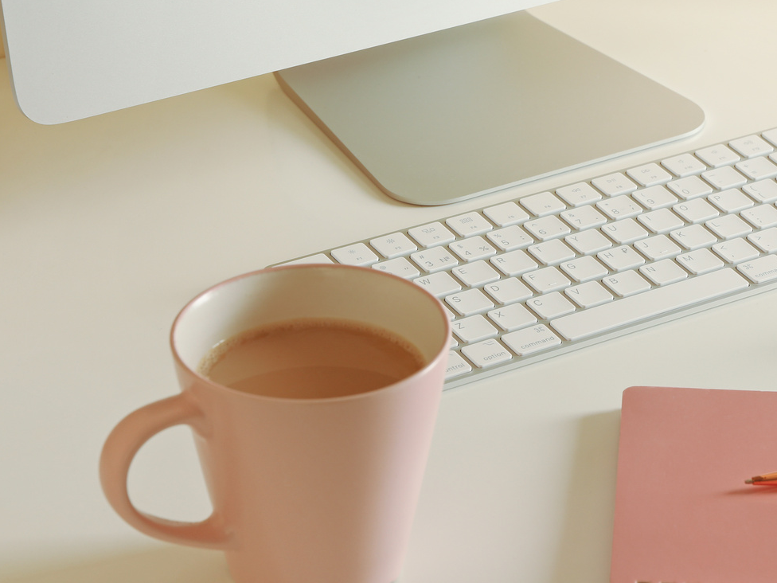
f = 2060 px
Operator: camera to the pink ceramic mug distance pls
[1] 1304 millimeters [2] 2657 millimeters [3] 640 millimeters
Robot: [3] 640 millimeters
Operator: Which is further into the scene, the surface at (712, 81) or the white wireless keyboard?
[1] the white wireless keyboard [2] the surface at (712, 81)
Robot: [2] the surface at (712, 81)
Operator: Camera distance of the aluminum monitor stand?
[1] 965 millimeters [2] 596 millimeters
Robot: [1] 965 millimeters
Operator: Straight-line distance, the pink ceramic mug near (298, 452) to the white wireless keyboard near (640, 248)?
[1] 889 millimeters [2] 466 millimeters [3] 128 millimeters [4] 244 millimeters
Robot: [4] 244 millimeters
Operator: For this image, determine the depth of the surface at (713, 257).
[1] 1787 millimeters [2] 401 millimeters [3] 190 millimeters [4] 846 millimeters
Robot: [4] 846 millimeters
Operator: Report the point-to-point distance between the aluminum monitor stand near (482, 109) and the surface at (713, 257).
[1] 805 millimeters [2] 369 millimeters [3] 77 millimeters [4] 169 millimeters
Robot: [4] 169 millimeters
